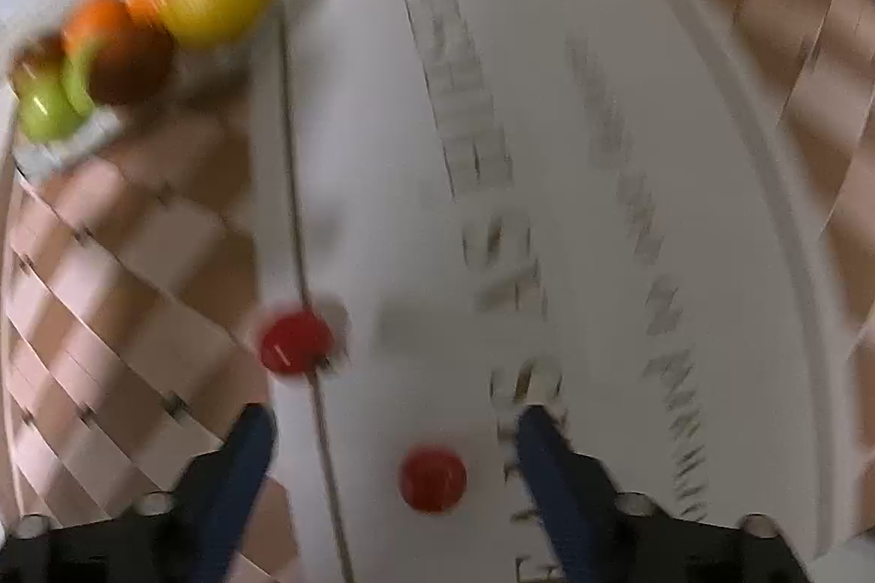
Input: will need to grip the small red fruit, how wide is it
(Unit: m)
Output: 0.025 metres
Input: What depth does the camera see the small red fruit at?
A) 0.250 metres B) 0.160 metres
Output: B
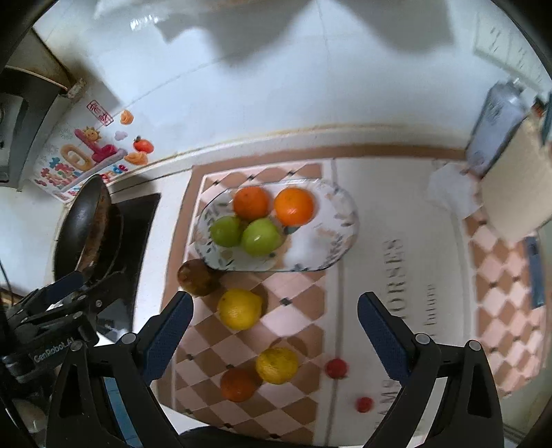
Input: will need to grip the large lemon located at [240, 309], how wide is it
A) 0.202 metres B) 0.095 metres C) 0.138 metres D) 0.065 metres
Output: D
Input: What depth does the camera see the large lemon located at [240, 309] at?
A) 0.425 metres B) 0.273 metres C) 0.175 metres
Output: B
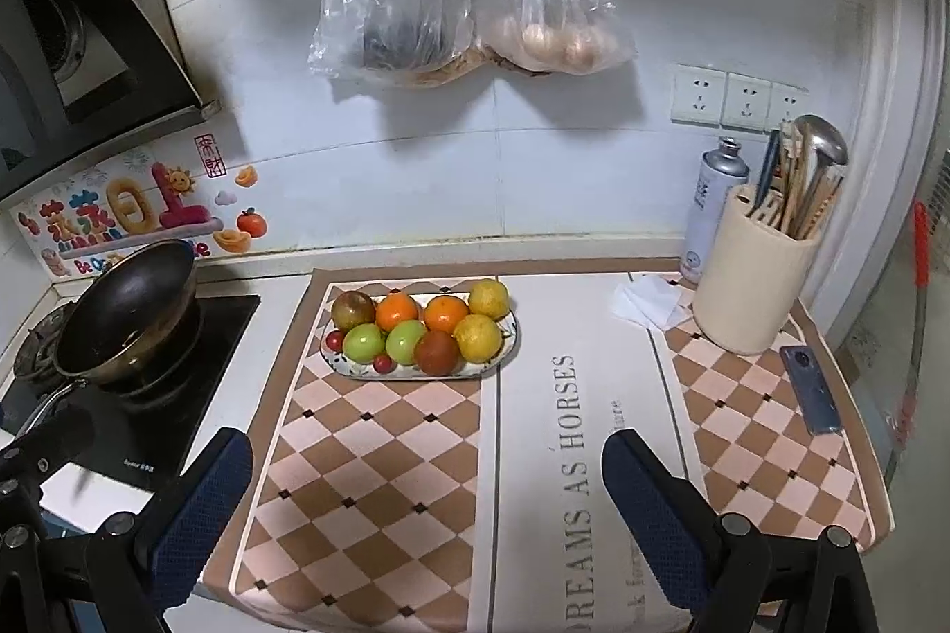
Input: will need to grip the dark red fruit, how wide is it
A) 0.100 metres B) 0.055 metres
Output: B
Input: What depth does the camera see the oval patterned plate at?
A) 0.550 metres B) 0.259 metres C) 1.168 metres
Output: A
